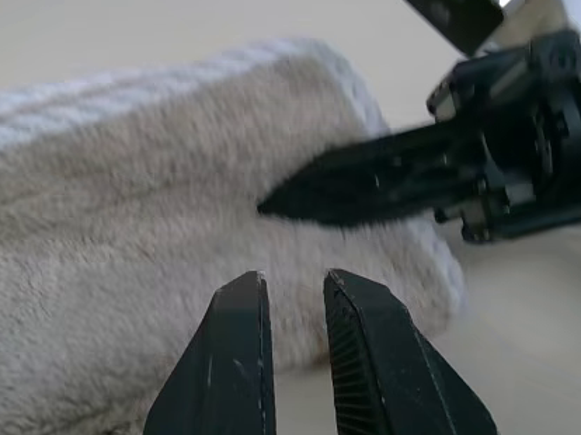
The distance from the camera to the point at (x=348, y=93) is 192 mm.
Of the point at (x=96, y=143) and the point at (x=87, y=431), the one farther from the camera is the point at (x=96, y=143).
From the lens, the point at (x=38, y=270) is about 156 mm away.
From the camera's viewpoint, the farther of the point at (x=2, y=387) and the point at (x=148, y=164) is the point at (x=148, y=164).
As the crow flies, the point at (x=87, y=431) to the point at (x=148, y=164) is 81 mm.
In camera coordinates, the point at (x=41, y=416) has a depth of 125 mm.
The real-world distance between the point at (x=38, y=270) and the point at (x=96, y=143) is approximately 42 mm.
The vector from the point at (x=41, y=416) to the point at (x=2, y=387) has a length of 12 mm.
